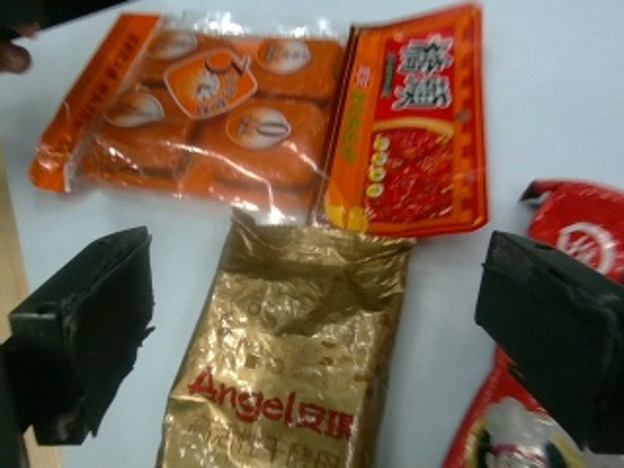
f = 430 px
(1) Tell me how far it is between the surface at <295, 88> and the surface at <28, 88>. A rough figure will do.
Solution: Around 21 cm, point to point.
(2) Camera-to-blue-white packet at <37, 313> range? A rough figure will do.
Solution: There isn't a blue-white packet in this view.
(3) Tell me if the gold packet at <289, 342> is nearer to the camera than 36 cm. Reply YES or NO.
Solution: YES
